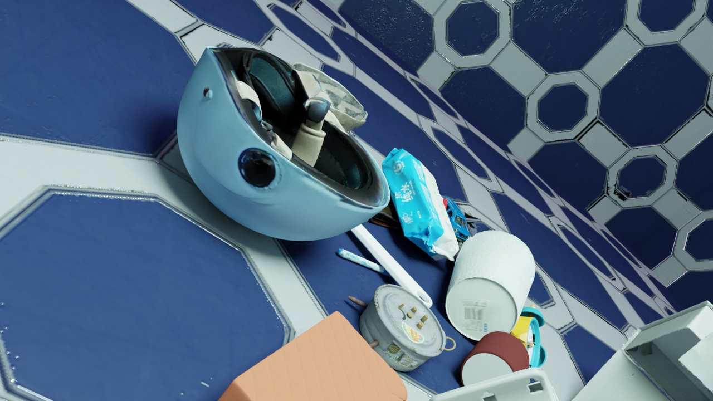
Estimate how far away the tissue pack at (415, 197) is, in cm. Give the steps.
Edge pixels: (400, 148), (438, 259)
Physical size ≈ 20.5 cm
Size in pixels = √((438 − 400)² + (259 − 148)²) = 117 px
Focal length ≈ 510 px
Distance from the camera = focal length × physical size ÷ size in pixels = 510 × 20.5 ÷ 117 = 89.4 cm
